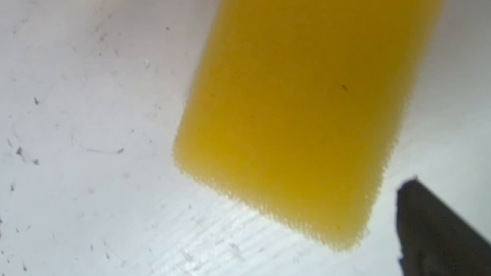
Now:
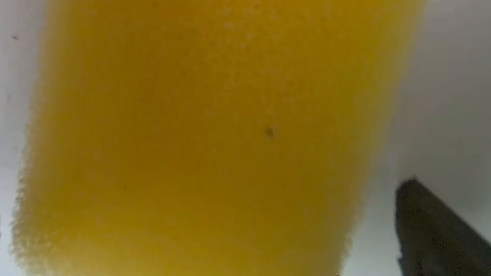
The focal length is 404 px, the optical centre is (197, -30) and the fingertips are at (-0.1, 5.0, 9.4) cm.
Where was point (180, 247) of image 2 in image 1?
[281, 160]
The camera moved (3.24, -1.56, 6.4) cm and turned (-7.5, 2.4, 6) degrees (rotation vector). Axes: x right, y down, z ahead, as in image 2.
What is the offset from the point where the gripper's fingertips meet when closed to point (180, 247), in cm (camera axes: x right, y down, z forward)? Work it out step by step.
In image 1: (281, 160)
Lens distortion: small
Without the rotation = (281, 160) rotated by (7.5, -2.4, -6) degrees = (275, 89)
Disparity in y = 89 − 247 = -158 px
Pixels from centre = 89 − (-30) = 119 px
Depth = (focal length × move down − pixels from centre × move ahead) ÷ disparity = (404 × (-1.56) − 119 × 6.4) ÷ (-158) = (-630.24 − 761.6) ÷ (-158) = -1391.84 ÷ (-158) = 8.8 cm
Right of the camera ≈ -0.4 cm
Down from the camera ≈ 5.7 cm
From the fingertips = (right, down, depth) − fingertips = (-0.4, 5.7, 8.8) − (-0.1, 5.0, 9.4) = (-0.3, 0.7, -0.6) cm
Between the fingers? yes
